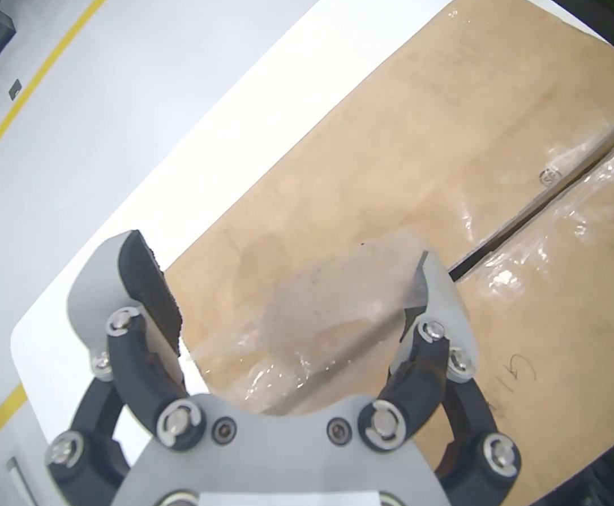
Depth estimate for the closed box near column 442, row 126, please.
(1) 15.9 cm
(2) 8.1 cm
(1) 15.9 cm
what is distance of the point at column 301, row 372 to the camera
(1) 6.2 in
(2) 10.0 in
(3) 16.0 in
(1) 6.2 in
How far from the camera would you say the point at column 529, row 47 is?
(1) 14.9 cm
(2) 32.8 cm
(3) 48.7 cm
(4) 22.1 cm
(1) 14.9 cm
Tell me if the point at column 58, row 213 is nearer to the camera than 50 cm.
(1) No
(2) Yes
(1) No
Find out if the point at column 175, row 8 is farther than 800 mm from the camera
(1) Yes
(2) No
(1) Yes
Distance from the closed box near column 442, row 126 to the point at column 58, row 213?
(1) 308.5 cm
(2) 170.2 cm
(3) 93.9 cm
(2) 170.2 cm
